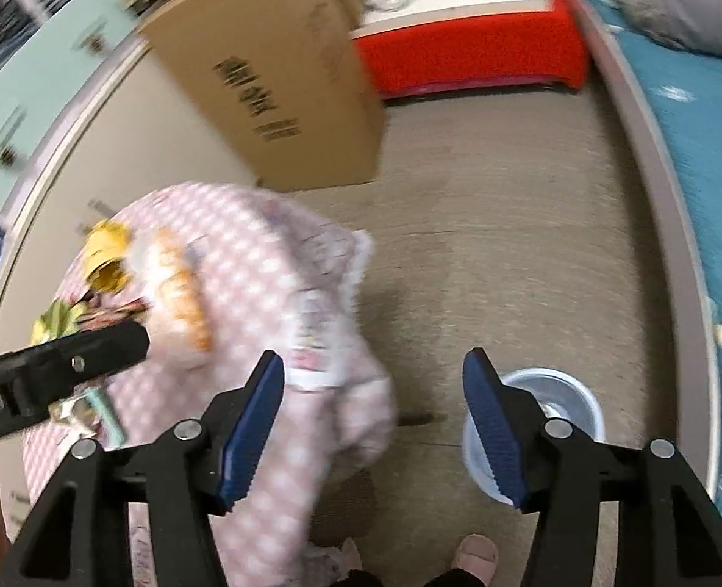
[request] Check whether the distance from the camera to the bin at <561, 398> is below 890 millimeters.
[reply] Yep
[request] Check whether the distance from the camera to the spot at pixel <236, 528> is below 100 millimeters.
[reply] Nope
[request] Check whether the distance from the camera to the spot at pixel <96, 74> is below 600 millimeters.
[reply] Nope
[request] Check whether the distance from the camera to the spot at pixel <649, 389> is below 2000 millimeters.
[reply] Yep
[request] Check whether the distance from the camera to the spot at pixel <140, 181> is below 370 millimeters.
[reply] Nope
[request] Check whether the distance from the camera to the spot at pixel <596, 330> is below 2000 millimeters.
[reply] Yep
